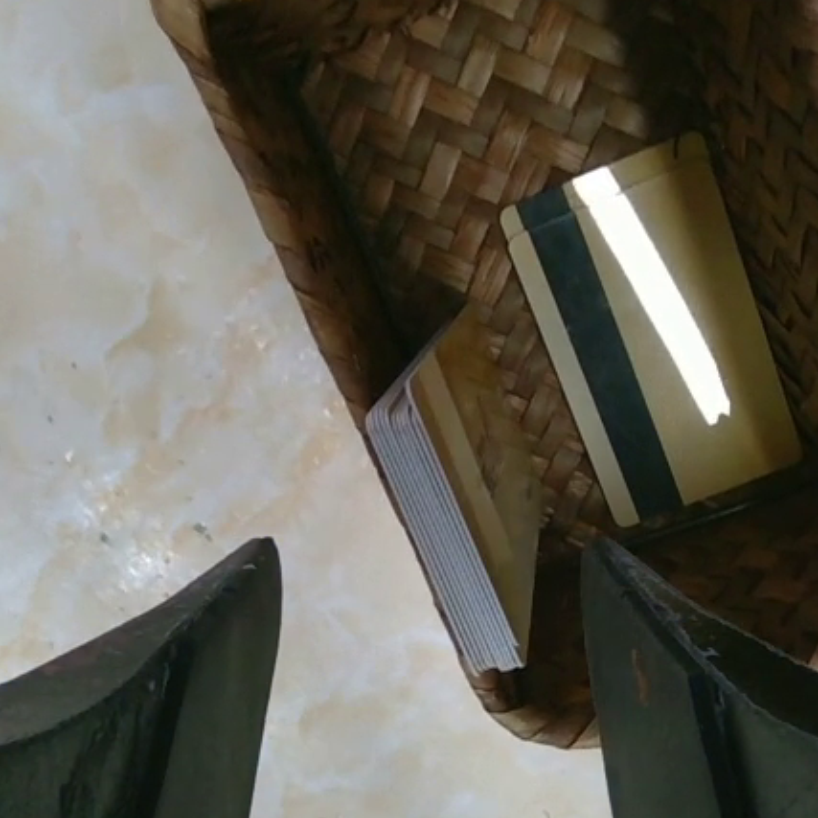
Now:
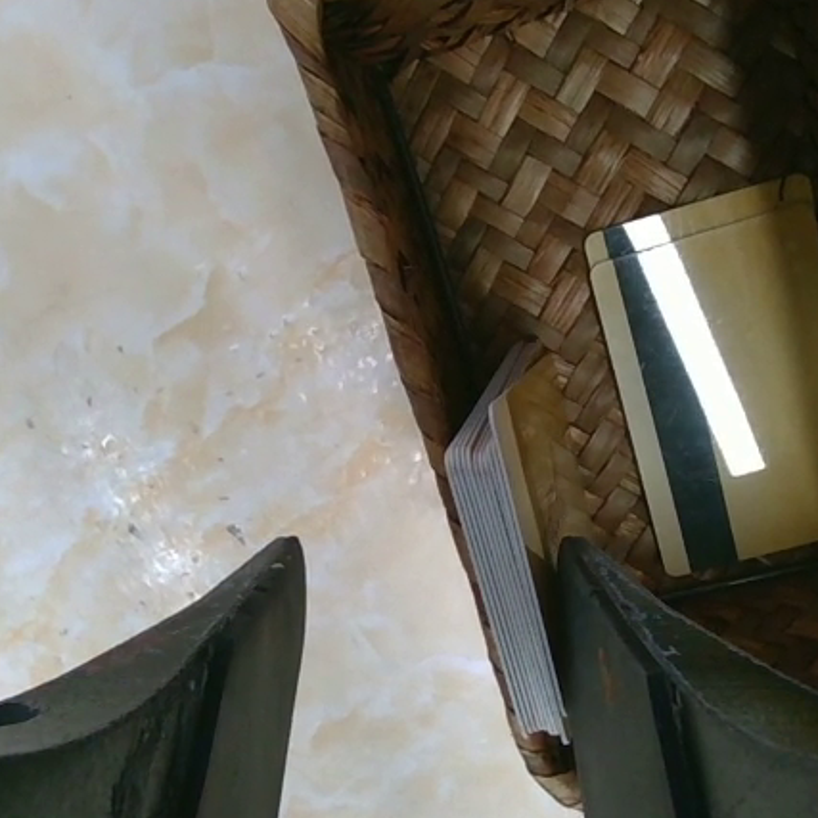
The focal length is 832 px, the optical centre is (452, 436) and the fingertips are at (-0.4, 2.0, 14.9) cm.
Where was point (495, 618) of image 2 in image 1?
[428, 561]
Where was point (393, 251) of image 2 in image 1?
[303, 236]
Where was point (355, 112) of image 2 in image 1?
[259, 113]
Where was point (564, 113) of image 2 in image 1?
[466, 99]
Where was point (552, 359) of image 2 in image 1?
[483, 331]
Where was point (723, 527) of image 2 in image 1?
[665, 475]
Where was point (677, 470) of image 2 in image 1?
[614, 425]
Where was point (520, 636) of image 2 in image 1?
[459, 580]
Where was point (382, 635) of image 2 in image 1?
[352, 615]
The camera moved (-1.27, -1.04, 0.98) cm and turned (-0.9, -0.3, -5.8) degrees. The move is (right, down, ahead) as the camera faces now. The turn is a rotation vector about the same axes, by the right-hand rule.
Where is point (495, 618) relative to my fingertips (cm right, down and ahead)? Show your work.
In image 1: (428, 561)
Lens distortion: small
With the camera's turn undone = (428, 561) rotated by (0.9, 0.3, 5.8) degrees = (421, 545)
Disparity in x = 421 - 495 = -74 px
Pixels from centre = 421 - 452 = -31 px
Depth = (focal length · move right - pixels from centre · move ahead) / disparity = (832 · (-1.27) - (-31) · 0.98) / (-74) = (-1056.64 - (-30.38)) / (-74) = -1026.26 / (-74) = 13.9 cm
Right of the camera = (x - centre x) · depth / focal length = (495 - 452) · 13.9 / 832 = 0.7 cm
Down from the camera = (y - centre y) · depth / focal length = (618 - 436) · 13.9 / 832 = 3.0 cm
Offset = (right, down, depth) - fingertips = (0.7, 3.0, 13.9) - (-0.4, 2.0, 14.9) = (1.1, 1.0, -1.0) cm
Would closing now pinch that exact spot? yes
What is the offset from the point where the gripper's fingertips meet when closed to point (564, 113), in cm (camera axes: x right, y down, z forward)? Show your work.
In image 1: (466, 99)
Lens distortion: small
With the camera's turn undone = (466, 99) rotated by (0.9, 0.3, 5.8) degrees = (505, 87)
Disparity in x = 505 - 564 = -59 px
Pixels from centre = 505 - 452 = 53 px
Depth = (focal length · move right - pixels from centre · move ahead) / disparity = (832 · (-1.27) - 53 · 0.98) / (-59) = (-1056.64 - 51.94) / (-59) = -1108.58 / (-59) = 18.8 cm
Right of the camera = (x - centre x) · depth / focal length = (564 - 452) · 18.8 / 832 = 2.5 cm
Down from the camera = (y - centre y) · depth / focal length = (113 - 436) · 18.8 / 832 = -7.3 cm
Offset = (right, down, depth) - fingertips = (2.5, -7.3, 18.8) - (-0.4, 2.0, 14.9) = (2.9, -9.3, 3.9) cm
Would closing now pinch that exact spot? no
